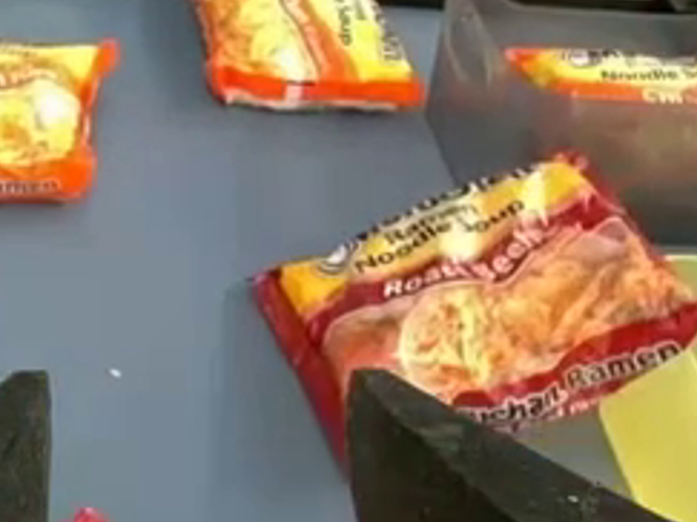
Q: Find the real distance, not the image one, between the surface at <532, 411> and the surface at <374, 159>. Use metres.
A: 0.195
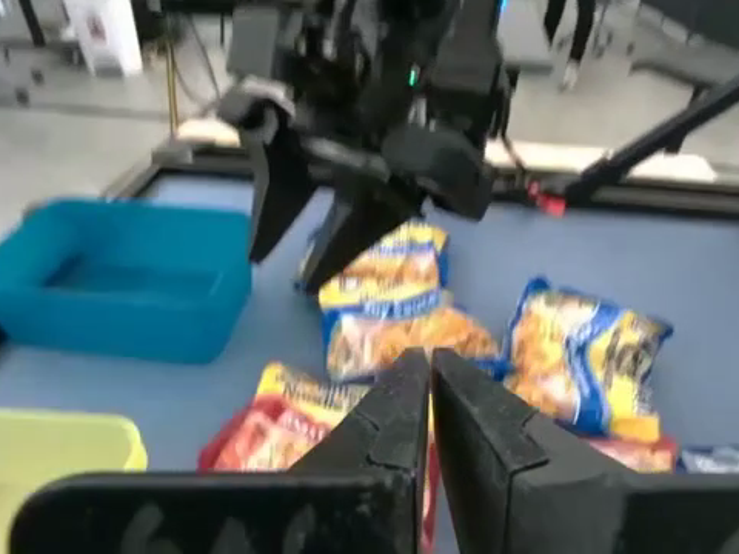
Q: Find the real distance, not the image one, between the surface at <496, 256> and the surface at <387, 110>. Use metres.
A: 0.267
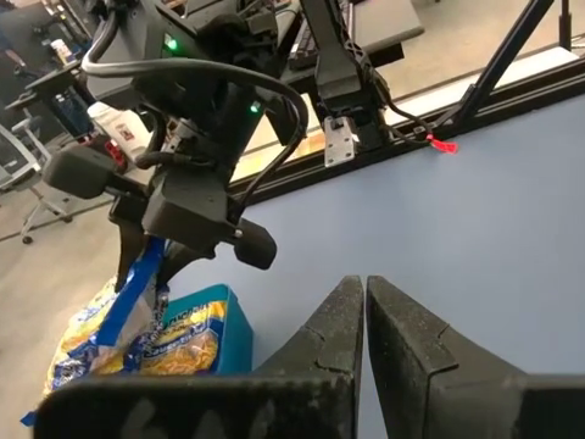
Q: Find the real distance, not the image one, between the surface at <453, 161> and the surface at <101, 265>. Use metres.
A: 2.658
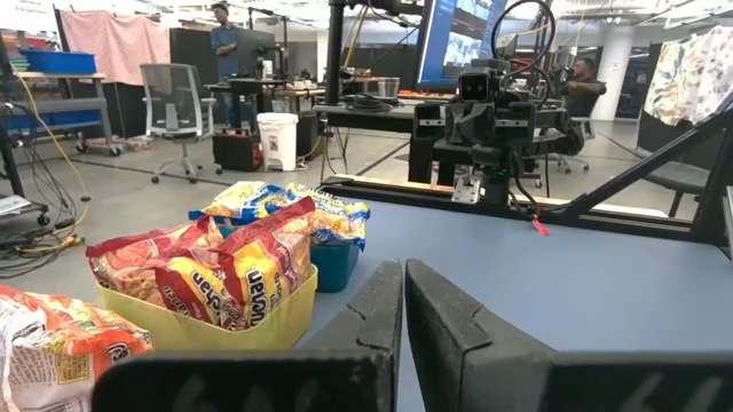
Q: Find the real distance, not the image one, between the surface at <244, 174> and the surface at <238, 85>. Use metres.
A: 1.061
